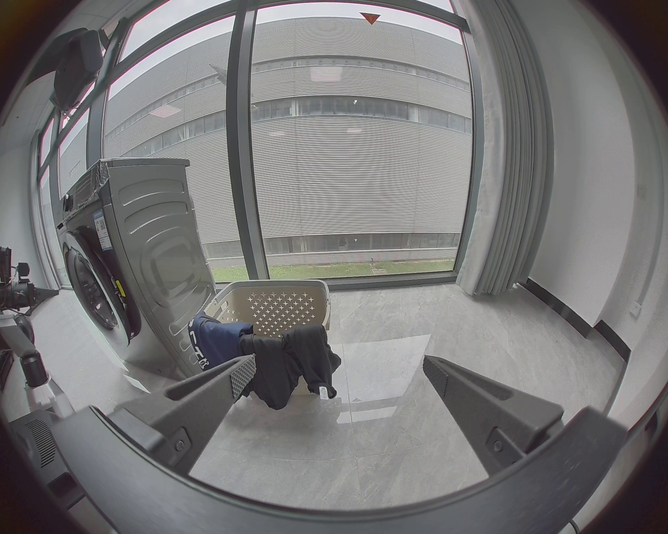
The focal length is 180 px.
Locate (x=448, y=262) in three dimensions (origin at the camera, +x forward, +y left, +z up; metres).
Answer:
(1.290, -0.902, 0.034)

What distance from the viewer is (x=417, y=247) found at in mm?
1217

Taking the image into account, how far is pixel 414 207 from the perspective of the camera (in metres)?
1.092

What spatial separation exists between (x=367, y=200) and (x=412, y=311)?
0.715 metres

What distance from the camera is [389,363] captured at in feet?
2.244

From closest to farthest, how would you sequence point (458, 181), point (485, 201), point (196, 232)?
1. point (196, 232)
2. point (485, 201)
3. point (458, 181)

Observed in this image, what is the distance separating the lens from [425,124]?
2.824ft

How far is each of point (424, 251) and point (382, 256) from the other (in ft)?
1.090

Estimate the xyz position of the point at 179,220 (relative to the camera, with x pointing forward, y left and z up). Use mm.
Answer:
(545, 587, 177)

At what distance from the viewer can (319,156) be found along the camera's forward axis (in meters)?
0.931

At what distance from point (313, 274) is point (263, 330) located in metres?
0.589

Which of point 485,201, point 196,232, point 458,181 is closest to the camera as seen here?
point 196,232

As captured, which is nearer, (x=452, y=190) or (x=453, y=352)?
(x=453, y=352)

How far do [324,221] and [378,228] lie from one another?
0.351 meters

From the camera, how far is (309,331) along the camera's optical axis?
397 mm

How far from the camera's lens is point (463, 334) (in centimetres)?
77.9

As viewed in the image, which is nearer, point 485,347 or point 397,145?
point 485,347

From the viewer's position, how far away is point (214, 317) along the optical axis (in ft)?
1.658

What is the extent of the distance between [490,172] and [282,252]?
1.367 metres

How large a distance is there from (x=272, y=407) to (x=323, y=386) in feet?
0.801

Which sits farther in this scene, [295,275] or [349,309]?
[295,275]

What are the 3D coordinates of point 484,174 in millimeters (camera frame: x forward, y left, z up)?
(795, -874, 539)

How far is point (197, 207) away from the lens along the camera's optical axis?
0.965 meters
